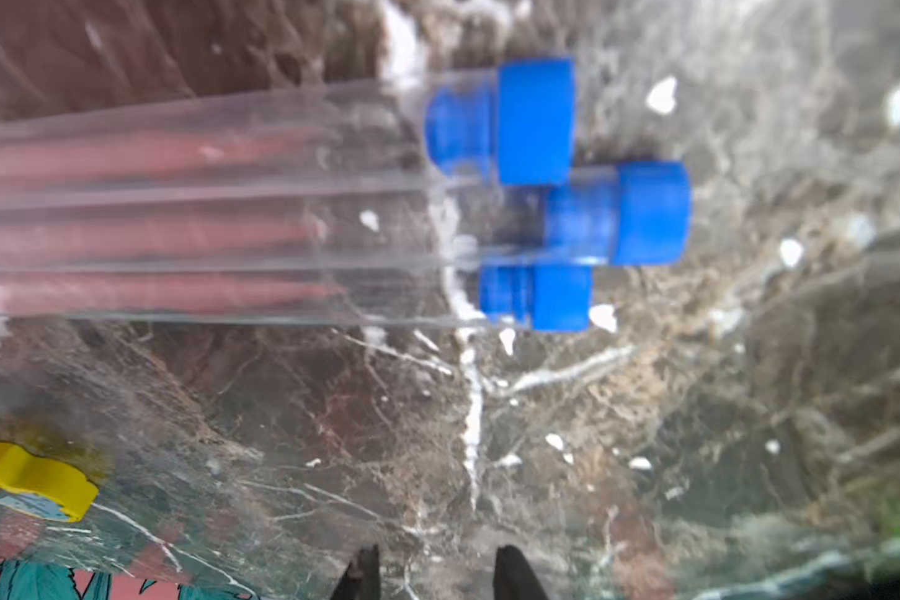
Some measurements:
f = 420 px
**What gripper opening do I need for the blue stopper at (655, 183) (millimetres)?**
10 mm

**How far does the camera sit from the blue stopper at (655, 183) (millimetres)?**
63 mm

